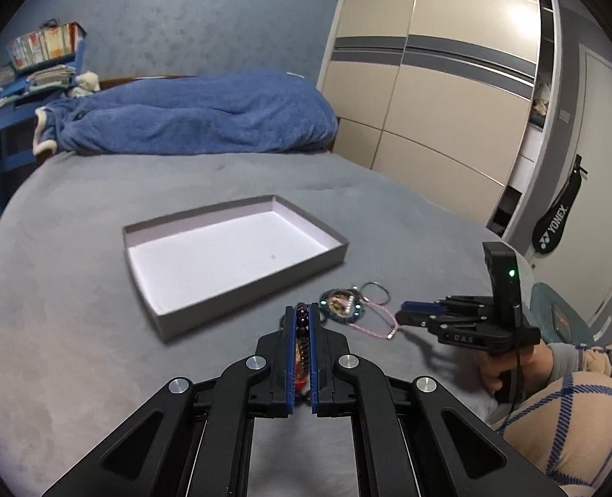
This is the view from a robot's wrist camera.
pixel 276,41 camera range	146.3 cm
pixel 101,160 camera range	62.8 cm
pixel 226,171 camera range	68.2 cm
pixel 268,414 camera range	6.5 cm
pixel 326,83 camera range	186.8 cm
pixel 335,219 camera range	54.1 cm
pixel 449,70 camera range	101.2 cm
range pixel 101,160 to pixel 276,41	163.5 cm
